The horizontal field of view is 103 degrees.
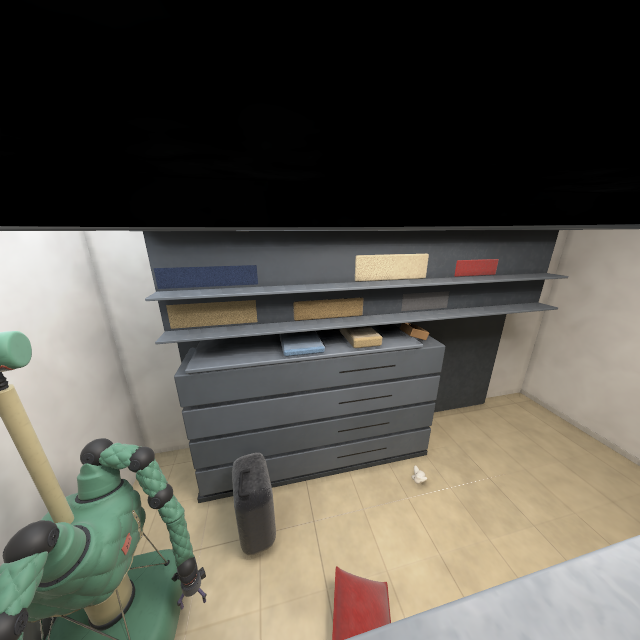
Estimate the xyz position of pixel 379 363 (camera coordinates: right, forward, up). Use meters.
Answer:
(0.426, 1.831, -0.311)

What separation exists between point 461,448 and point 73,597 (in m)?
2.609

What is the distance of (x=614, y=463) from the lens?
2.183 metres

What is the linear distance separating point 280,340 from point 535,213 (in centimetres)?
185.1

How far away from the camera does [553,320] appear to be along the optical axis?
107.11 inches

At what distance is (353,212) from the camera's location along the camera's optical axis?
0.356ft

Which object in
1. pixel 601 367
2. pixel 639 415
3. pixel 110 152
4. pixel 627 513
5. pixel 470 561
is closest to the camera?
pixel 110 152

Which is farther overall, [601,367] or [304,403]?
[601,367]

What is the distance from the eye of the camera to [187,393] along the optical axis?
5.179 ft

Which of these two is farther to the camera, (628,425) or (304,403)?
(628,425)

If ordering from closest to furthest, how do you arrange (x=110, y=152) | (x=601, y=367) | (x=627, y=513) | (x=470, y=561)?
(x=110, y=152) < (x=470, y=561) < (x=627, y=513) < (x=601, y=367)

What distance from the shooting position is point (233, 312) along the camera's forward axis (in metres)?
1.632

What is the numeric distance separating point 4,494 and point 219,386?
0.924 meters

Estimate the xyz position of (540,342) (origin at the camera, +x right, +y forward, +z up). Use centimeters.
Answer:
(247.1, 286.7, -25.2)

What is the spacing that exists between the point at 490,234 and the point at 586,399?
2039 mm

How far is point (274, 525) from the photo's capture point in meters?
1.564

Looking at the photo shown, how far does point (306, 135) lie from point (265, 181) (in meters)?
0.049

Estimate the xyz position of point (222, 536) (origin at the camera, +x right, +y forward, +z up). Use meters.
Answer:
(-0.636, 1.670, -1.413)

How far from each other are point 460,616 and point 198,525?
6.892 ft

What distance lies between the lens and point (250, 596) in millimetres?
1395

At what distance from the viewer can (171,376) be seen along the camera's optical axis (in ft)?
6.901

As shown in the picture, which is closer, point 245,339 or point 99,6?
point 99,6

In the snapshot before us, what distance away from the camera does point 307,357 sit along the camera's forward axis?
1676 mm
